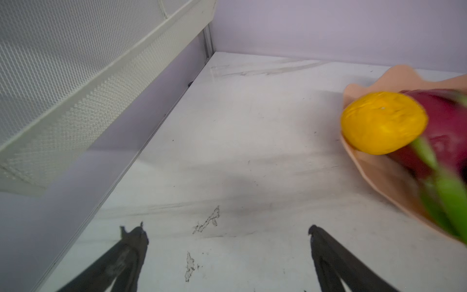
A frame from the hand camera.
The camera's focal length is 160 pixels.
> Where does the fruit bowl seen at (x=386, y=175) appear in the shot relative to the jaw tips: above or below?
above
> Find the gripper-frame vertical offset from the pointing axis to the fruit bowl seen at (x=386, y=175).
down 4.9 cm
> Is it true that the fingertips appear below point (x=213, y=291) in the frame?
no
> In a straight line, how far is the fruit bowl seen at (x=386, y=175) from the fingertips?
25.0 cm
